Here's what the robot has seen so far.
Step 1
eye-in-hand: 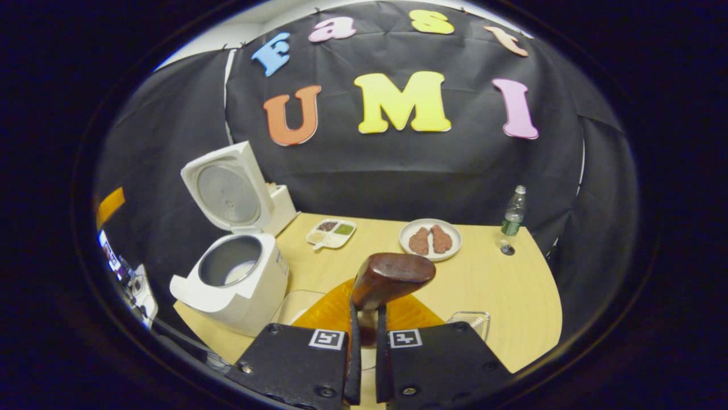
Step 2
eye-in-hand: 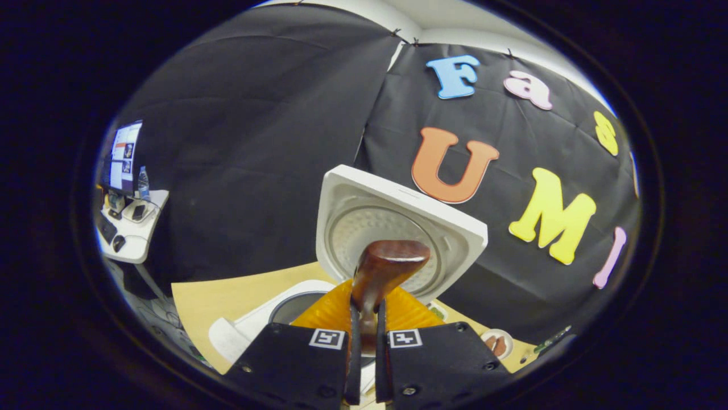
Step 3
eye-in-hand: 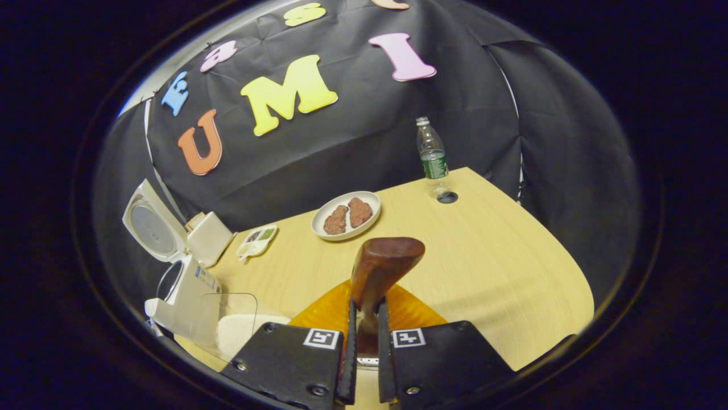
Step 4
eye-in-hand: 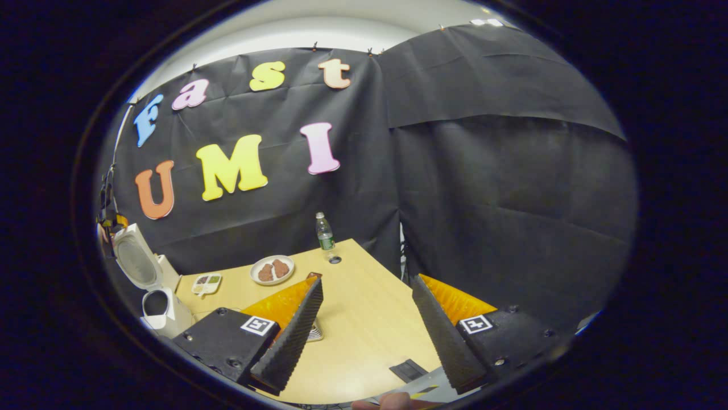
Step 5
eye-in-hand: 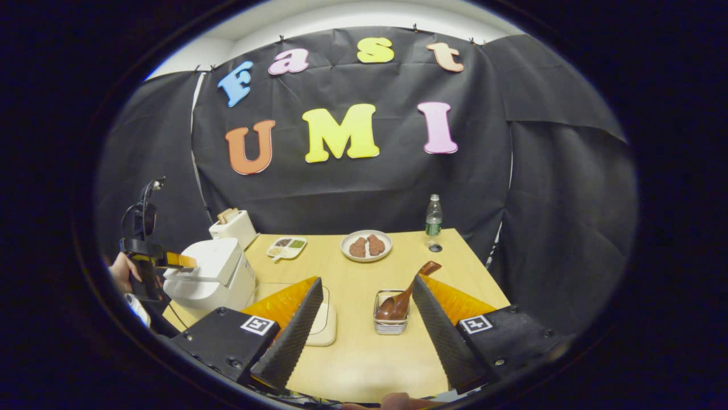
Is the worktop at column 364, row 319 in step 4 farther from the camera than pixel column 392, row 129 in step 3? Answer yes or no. no
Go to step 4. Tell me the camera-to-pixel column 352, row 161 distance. 101.7 cm
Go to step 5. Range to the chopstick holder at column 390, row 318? 30.8 cm
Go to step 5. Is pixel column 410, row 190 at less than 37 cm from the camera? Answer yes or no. no
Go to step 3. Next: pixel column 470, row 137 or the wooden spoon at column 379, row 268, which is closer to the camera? the wooden spoon at column 379, row 268
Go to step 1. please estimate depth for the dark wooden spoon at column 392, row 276 6.8 cm
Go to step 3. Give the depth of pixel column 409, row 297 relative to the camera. 10.4 cm
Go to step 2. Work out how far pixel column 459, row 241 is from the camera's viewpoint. 17.5 cm
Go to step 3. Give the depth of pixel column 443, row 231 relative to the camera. 33.9 cm
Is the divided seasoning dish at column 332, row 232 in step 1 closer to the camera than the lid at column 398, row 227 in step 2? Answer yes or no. no
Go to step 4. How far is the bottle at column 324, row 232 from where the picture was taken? 70.4 cm
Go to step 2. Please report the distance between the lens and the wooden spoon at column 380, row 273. 7.8 cm
